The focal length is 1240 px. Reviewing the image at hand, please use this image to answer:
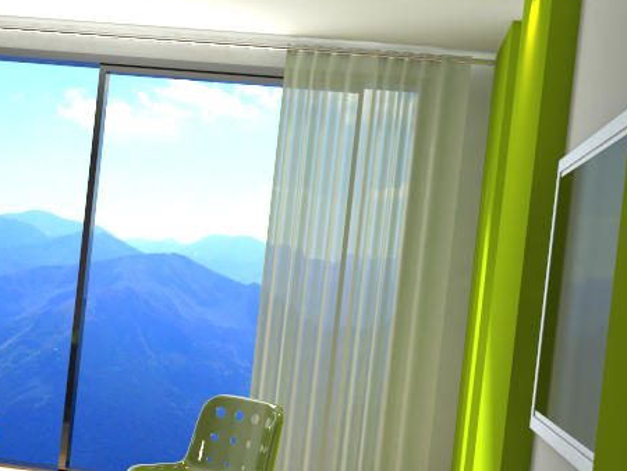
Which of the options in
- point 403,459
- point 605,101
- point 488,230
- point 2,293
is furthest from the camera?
point 2,293

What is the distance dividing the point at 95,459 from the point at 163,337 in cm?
152

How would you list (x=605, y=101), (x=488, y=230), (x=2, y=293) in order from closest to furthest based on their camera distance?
(x=605, y=101) → (x=488, y=230) → (x=2, y=293)

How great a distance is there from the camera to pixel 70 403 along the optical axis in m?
7.15

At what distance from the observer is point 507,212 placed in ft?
17.5

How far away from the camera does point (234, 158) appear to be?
13.4m

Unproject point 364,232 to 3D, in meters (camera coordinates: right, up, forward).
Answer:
(0.28, 0.02, 6.98)

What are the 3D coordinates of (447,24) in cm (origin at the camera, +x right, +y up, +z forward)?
(66, 106, 639)

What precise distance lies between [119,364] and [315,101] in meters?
6.95

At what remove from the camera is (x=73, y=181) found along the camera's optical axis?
13265 mm

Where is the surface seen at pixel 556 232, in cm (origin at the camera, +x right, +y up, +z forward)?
(81, 1, 429)

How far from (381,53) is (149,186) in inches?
266

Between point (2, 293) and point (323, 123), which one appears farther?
point (2, 293)

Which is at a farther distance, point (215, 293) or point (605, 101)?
point (215, 293)

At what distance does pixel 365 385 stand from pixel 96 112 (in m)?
2.23

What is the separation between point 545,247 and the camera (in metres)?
4.55

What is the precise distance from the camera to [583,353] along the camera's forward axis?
3.47m

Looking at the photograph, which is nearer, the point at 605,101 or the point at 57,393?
the point at 605,101

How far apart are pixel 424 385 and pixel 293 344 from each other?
2.47ft

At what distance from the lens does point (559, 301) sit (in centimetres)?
403

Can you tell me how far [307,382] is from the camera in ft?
22.8

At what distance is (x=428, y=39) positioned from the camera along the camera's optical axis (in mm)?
6800

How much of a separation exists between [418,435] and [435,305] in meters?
0.72
